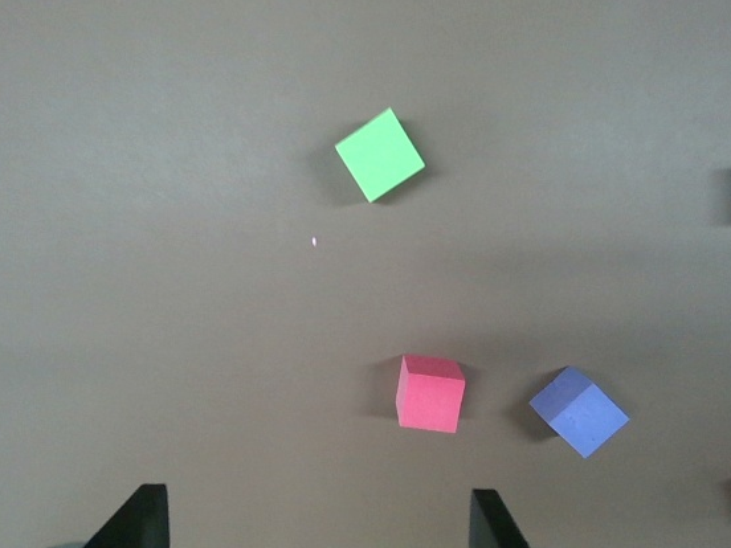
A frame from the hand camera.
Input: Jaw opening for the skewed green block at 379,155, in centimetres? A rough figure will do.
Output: approximately 6 cm
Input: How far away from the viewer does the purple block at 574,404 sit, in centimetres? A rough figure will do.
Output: approximately 53 cm
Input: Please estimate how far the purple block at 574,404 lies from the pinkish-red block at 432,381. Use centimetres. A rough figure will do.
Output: approximately 15 cm
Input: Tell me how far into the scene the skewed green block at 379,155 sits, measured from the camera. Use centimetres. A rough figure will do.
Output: approximately 47 cm
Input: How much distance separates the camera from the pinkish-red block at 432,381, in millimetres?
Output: approximately 523 mm
